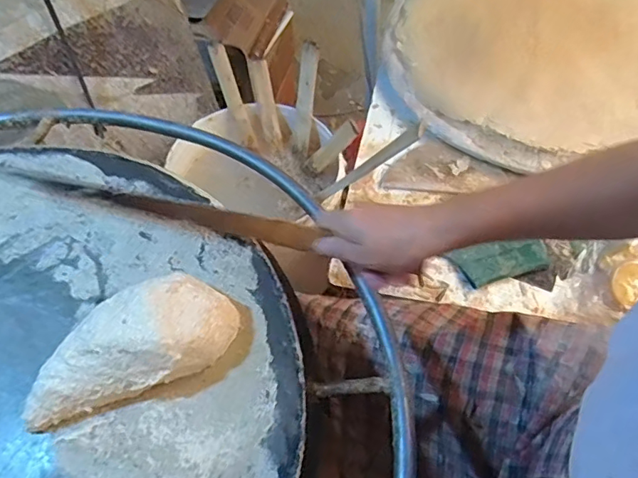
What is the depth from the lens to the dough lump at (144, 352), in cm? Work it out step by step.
Edge pixels: (24, 404), (241, 321)
Actual span parallel to the image plane ≈ 19.7 cm
Span in pixels = √((241 - 24)² + (404 - 321)²) = 232 px
Focal length ≈ 500 px
Distance = focal length × actual span / span in pixels = 500 × 19.7 / 232 = 42.5 cm
